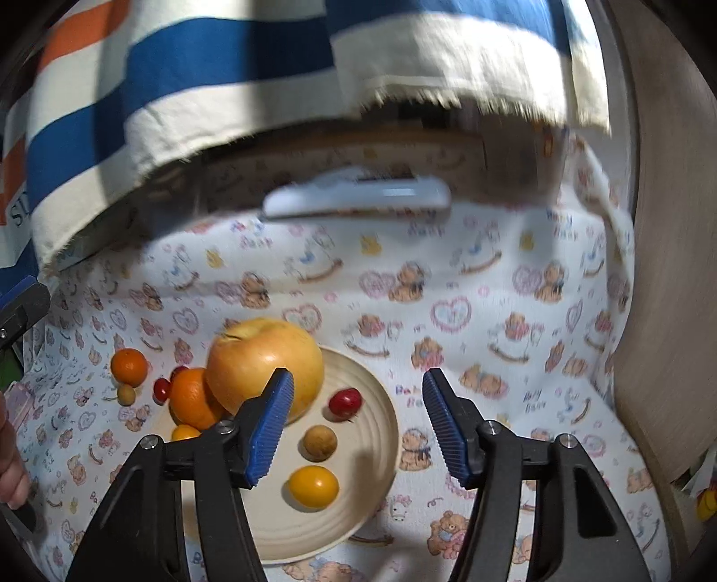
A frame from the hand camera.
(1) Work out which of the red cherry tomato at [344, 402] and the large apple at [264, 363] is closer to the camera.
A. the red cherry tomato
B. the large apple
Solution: B
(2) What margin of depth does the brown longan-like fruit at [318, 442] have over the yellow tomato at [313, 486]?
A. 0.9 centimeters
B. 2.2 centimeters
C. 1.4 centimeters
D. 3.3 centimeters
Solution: D
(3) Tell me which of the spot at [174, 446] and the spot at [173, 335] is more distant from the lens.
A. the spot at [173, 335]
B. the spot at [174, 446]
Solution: A
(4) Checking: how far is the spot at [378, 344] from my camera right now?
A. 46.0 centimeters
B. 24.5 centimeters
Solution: B
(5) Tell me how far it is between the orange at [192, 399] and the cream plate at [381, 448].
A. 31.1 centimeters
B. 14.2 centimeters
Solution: B
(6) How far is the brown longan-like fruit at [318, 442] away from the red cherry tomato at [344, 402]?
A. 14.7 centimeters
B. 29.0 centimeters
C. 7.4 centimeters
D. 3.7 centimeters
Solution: D
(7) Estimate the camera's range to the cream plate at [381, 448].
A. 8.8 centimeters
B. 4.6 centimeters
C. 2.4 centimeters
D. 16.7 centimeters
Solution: D
